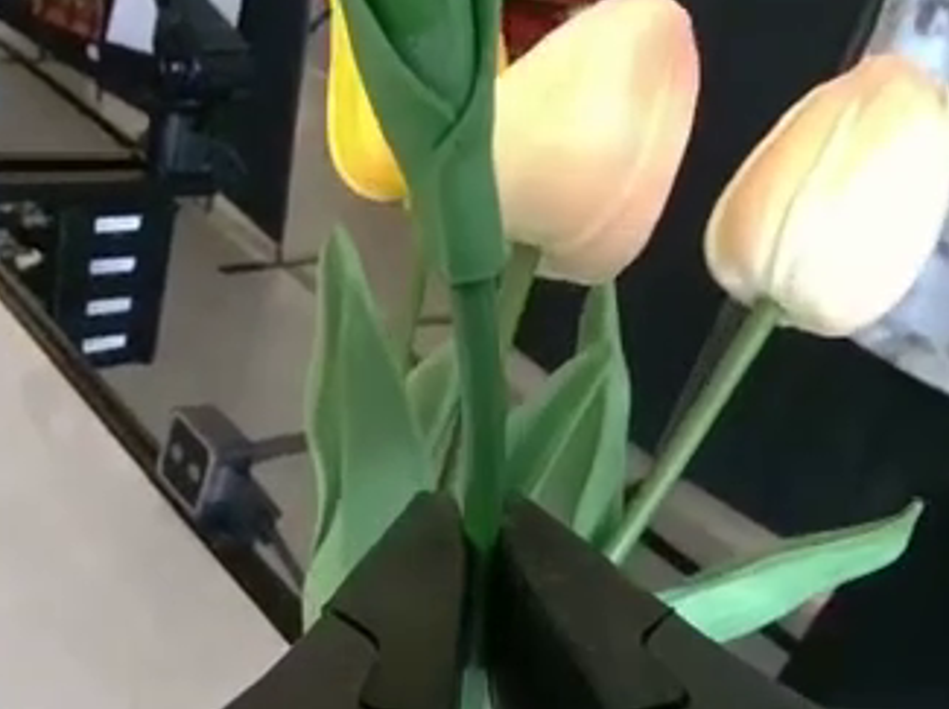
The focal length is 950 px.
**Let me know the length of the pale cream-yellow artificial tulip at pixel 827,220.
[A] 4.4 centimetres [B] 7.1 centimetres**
[A] 4.4 centimetres

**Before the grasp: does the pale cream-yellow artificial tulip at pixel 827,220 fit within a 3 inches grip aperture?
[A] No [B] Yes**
[B] Yes

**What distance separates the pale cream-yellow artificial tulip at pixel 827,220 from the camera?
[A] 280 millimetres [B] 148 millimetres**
[B] 148 millimetres

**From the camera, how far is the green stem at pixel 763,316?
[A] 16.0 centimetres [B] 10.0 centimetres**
[A] 16.0 centimetres

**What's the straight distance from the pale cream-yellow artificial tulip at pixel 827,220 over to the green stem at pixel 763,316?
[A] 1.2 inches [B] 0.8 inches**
[B] 0.8 inches

